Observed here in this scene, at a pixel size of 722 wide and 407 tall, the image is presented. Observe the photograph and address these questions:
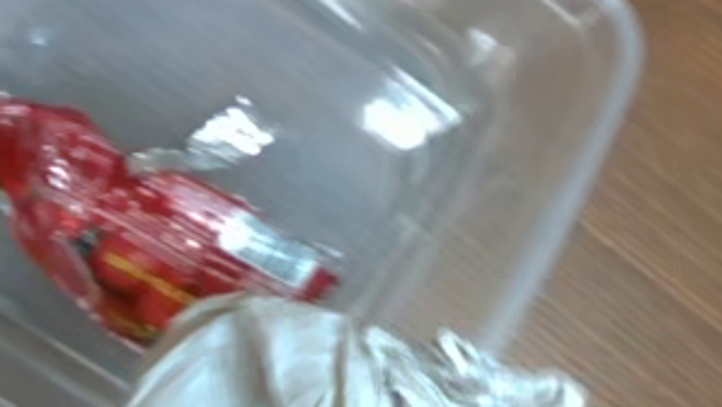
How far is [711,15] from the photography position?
0.36m

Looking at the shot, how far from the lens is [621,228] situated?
0.34 metres

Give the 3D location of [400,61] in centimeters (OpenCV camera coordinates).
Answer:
(1.6, -5.6, 32.0)

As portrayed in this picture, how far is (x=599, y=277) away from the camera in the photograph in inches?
12.99

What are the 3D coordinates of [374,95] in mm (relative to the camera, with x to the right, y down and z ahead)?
(5, -42, 315)

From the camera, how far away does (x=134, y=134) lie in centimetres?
29.0

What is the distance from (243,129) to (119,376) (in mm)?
101

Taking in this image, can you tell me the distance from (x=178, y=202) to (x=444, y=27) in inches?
5.67

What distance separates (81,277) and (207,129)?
8.3 centimetres

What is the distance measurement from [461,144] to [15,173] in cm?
16.8

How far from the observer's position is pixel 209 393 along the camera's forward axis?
0.353 ft

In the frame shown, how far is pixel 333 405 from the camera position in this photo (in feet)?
0.32

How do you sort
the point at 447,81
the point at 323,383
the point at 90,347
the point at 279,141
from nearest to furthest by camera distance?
1. the point at 323,383
2. the point at 90,347
3. the point at 279,141
4. the point at 447,81

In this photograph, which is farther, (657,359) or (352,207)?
(657,359)

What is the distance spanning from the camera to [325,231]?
0.30 metres

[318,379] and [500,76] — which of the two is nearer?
[318,379]

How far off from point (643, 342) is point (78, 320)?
0.23 m

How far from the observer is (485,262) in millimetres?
318

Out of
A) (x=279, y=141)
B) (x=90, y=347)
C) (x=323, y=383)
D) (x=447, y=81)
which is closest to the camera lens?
(x=323, y=383)

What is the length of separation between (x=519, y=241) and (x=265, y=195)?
0.10 meters

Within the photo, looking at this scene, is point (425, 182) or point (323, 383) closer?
point (323, 383)

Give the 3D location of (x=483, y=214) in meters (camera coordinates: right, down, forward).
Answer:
(0.050, 0.005, 0.321)

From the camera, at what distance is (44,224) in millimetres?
235
